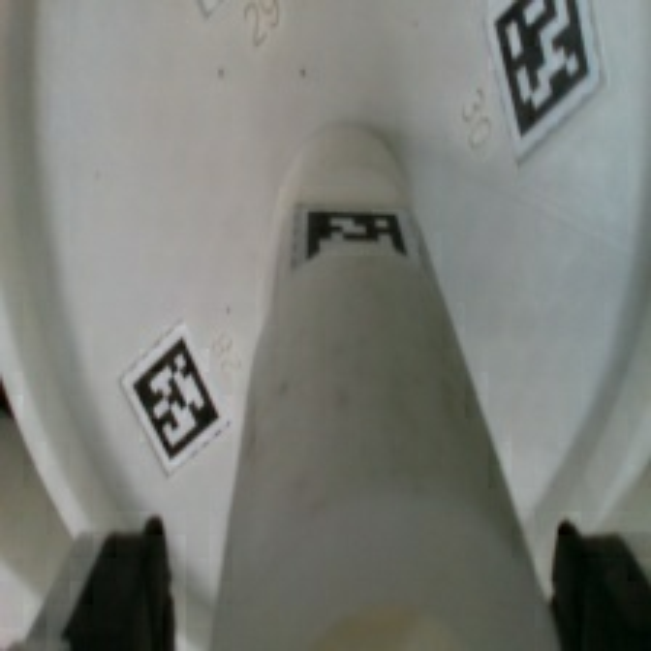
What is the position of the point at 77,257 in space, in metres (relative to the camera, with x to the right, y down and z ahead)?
(-0.076, -0.011, 0.138)

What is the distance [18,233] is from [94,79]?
0.111 feet

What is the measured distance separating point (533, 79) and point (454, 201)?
0.03 metres

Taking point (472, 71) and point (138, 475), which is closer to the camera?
point (472, 71)

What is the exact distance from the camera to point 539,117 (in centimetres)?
13.0

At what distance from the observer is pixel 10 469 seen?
0.15m

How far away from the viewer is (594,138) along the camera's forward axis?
0.13 metres

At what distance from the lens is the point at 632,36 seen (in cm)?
12.4

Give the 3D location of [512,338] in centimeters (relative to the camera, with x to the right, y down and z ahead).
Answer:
(5.8, 0.3, 14.7)

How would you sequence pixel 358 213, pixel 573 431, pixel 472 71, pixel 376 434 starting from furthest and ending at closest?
pixel 573 431 → pixel 472 71 → pixel 358 213 → pixel 376 434

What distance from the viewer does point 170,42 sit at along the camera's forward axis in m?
0.12

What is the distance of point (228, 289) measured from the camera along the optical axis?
14.2 cm

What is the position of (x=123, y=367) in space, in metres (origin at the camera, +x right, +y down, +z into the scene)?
(-0.066, 0.009, 0.148)

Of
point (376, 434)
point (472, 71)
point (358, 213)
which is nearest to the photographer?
point (376, 434)

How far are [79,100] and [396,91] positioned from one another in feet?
0.29

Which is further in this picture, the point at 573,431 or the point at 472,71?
the point at 573,431

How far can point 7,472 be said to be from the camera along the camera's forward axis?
14.7 centimetres

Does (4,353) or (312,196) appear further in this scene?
(4,353)

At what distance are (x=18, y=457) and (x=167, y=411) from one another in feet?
0.16

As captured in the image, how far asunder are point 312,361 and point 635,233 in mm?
122

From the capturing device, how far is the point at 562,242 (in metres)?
0.14

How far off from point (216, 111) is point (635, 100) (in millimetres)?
117

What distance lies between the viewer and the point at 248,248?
0.455 ft
